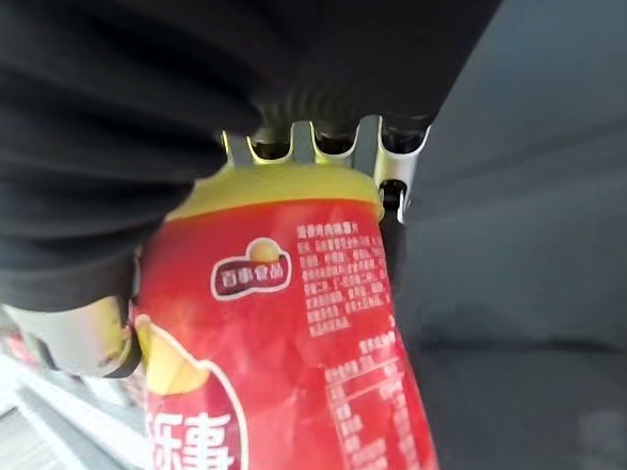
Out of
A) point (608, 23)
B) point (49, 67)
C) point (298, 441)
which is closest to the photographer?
point (49, 67)

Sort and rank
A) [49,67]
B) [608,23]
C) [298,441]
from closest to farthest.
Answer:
[49,67], [298,441], [608,23]

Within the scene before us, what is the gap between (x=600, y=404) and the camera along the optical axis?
0.299 meters

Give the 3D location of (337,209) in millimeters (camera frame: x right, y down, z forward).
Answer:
(6, -7, 91)

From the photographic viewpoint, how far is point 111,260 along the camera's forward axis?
0.065 m

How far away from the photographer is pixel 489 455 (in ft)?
0.936

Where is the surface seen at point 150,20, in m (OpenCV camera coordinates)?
(-0.020, -0.026, 0.042)

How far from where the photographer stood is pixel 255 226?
0.271 ft

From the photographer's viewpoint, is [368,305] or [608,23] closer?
[368,305]

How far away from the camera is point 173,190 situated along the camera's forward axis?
0.209 ft

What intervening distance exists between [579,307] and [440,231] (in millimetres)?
151

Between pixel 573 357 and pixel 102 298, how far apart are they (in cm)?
44.3

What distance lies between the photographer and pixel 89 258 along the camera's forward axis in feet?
0.192

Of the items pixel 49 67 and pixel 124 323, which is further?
pixel 124 323

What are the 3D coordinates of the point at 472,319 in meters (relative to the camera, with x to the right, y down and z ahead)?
(0.193, 0.103, 0.411)

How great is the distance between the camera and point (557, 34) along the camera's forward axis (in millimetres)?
287

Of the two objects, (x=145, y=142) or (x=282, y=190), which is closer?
(x=145, y=142)

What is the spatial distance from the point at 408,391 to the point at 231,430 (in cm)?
4.7

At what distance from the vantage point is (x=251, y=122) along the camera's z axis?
6.6 centimetres

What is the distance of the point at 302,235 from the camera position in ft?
0.280

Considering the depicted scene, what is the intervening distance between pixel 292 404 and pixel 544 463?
302mm

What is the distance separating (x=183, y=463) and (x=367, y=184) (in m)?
0.087

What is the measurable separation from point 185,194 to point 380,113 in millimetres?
48
